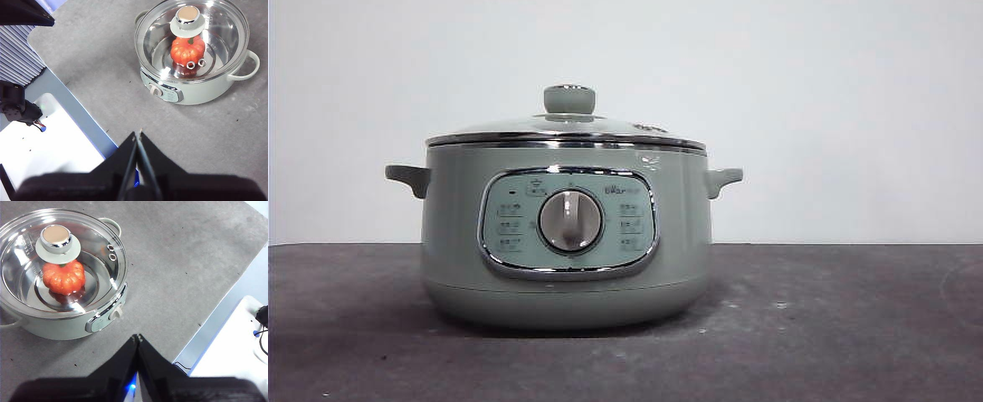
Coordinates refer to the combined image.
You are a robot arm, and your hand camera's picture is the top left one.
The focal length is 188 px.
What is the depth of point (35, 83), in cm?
168.4
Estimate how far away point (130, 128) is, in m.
0.505
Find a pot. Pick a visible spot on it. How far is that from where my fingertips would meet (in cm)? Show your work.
Where the fingertips would meet: pixel (137, 136), depth ≈ 13.4 cm
Pot: pixel (196, 90), depth ≈ 39.5 cm
Ahead = object depth − fingertip depth = 39.5 − 13.4 = 26.1 cm
Right of the fingertips ≈ 12.4 cm
Down from the fingertips ≈ -4.5 cm
Total distance = √(ahead² + right² + down²) = √(26.1² + 12.4² + (-4.5)²) = 29.2 cm
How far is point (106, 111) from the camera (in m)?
0.541
